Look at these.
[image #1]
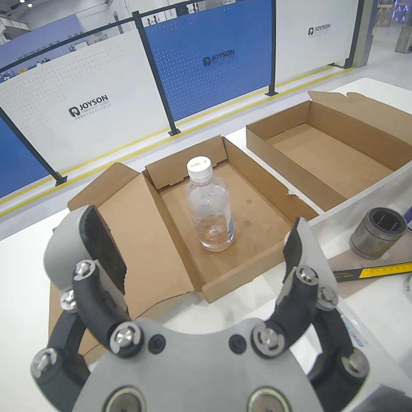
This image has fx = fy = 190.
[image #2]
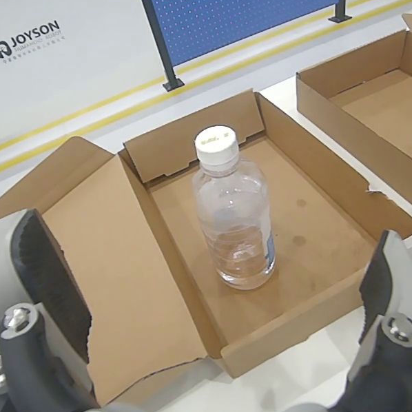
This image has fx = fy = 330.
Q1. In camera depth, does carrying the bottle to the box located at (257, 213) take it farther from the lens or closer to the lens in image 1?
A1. farther

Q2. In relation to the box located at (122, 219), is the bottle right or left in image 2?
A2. right

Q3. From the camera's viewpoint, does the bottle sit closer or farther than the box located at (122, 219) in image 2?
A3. closer

